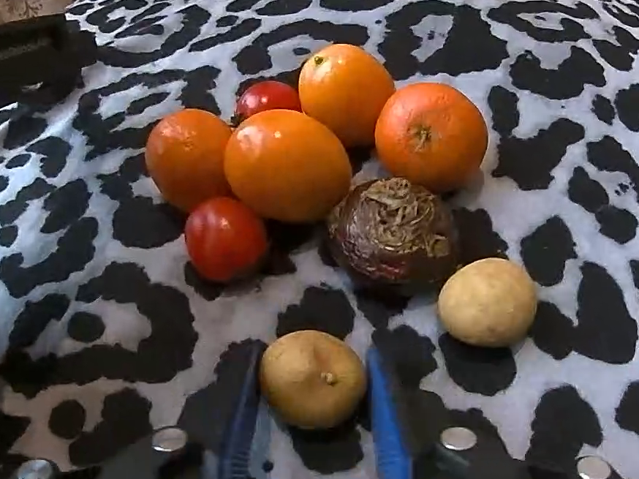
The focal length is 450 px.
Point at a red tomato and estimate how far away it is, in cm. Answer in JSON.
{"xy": [227, 240], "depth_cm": 14.1}
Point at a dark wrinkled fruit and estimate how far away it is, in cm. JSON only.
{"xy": [393, 234], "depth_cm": 13.0}
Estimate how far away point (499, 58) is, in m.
0.195
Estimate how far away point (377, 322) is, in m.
0.135
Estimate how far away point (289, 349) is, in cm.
11.2
